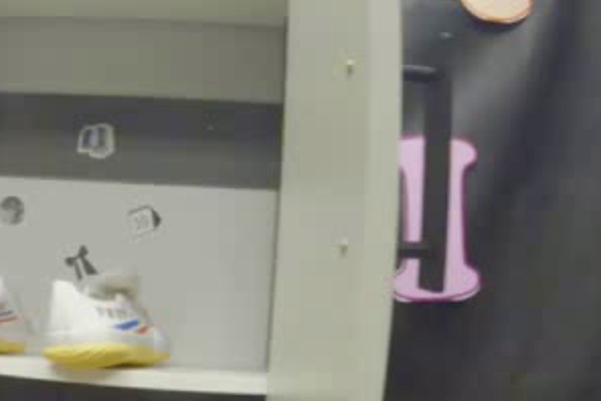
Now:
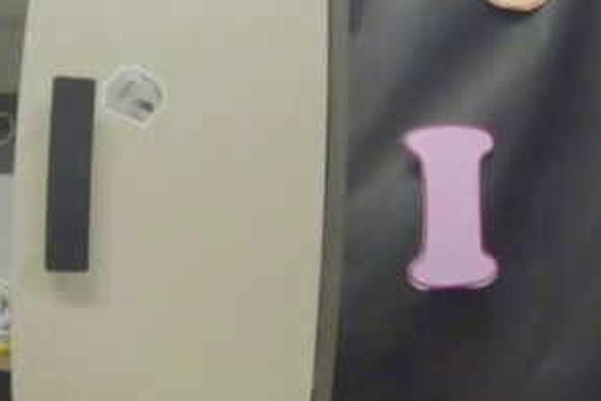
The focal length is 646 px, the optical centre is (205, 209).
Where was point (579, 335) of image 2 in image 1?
[561, 348]
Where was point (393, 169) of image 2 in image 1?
hidden
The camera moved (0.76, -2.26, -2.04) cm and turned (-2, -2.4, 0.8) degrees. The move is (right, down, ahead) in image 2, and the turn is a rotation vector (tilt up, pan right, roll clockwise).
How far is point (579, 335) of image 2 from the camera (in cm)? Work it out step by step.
Same point in image 1: (561, 348)
Lens distortion: too large to triangulate
Estimated depth ≈ 107.0 cm
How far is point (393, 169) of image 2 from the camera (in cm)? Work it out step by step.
Same point in image 1: hidden, so can't triangulate
Estimated depth ≈ 111.1 cm
